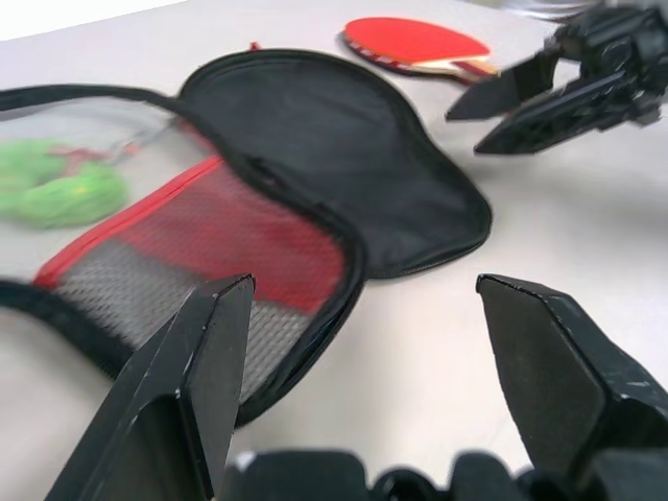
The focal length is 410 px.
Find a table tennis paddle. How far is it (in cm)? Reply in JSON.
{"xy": [411, 54], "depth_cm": 42.8}
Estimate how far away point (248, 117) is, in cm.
30.7
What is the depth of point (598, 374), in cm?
6.3
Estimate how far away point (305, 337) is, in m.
0.18
